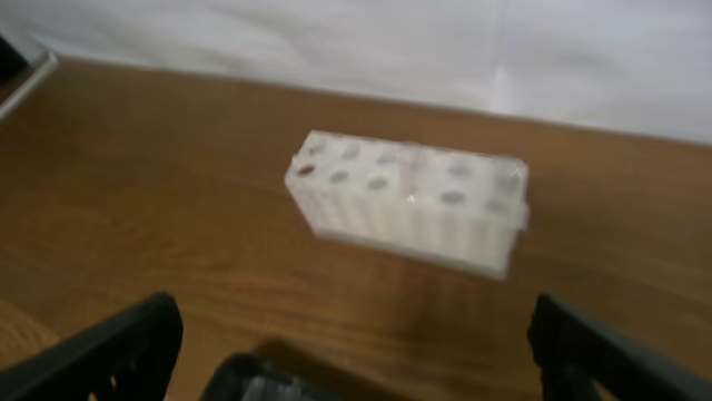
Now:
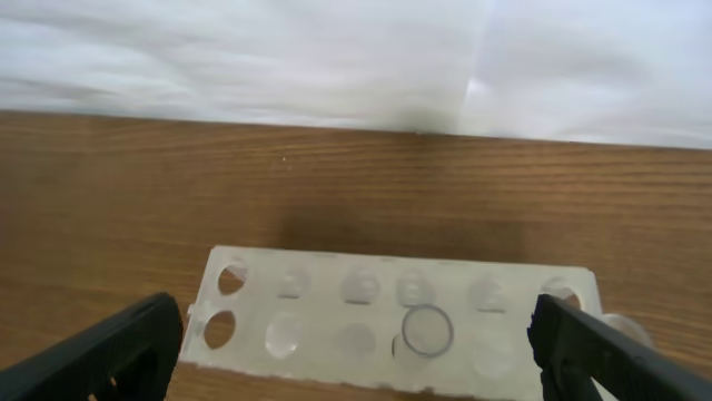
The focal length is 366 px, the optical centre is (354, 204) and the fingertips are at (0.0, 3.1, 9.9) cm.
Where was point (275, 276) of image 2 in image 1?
[340, 150]
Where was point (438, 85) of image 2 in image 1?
[473, 72]
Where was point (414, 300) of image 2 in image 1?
[415, 168]
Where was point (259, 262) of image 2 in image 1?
[333, 141]
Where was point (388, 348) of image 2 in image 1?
[396, 188]
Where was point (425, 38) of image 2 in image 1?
[462, 38]
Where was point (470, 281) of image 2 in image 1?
[451, 163]
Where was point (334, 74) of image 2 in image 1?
[400, 59]
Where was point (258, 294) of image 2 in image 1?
[330, 157]
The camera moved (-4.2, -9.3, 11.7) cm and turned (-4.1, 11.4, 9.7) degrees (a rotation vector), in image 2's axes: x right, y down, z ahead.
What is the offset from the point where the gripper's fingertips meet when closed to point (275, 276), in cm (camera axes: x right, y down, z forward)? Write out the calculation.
Match in image 1: (340, 150)
Lens distortion: small
Corrected for the turn = (340, 150) rotated by (4.1, -11.4, -9.7) degrees = (253, 130)
Parallax in y = 130 - 276 = -146 px
Pixels from centre = 130 - 204 = -74 px
Depth = (focal length * move down - pixels from centre * move ahead) / parallax = (366 * (-9.3) - (-74) * 11.7) / (-146) = (-3403.8 - (-865.8)) / (-146) = -2538 / (-146) = 17.4 cm
Right of the camera = (x - centre x) * depth / focal length = (275 - 354) * 17.4 / 366 = -3.8 cm
Down from the camera = (y - centre y) * depth / focal length = (276 - 204) * 17.4 / 366 = 3.4 cm
Offset = (right, down, depth) - fingertips = (-3.8, 3.4, 17.4) - (0.0, 3.1, 9.9) = (-3.8, 0.3, 7.5) cm
Is that point where the fingertips would close? no
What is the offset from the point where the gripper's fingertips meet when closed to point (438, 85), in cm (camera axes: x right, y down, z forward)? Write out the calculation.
Match in image 1: (473, 72)
Lens distortion: small
Corrected for the turn = (473, 72) rotated by (4.1, -11.4, -9.7) degrees = (374, 35)
Parallax in x = 374 - 438 = -64 px
Pixels from centre = 374 - 354 = 20 px
Depth = (focal length * move right - pixels from centre * move ahead) / parallax = (366 * (-4.2) - 20 * 11.7) / (-64) = (-1537.2 - 234) / (-64) = -1771.2 / (-64) = 27.7 cm
Right of the camera = (x - centre x) * depth / focal length = (438 - 354) * 27.7 / 366 = 6.4 cm
Down from the camera = (y - centre y) * depth / focal length = (85 - 204) * 27.7 / 366 = -9.0 cm
Offset = (right, down, depth) - fingertips = (6.4, -9.0, 27.7) - (0.0, 3.1, 9.9) = (6.4, -12.1, 17.8) cm
Is that point where the fingertips would close? no
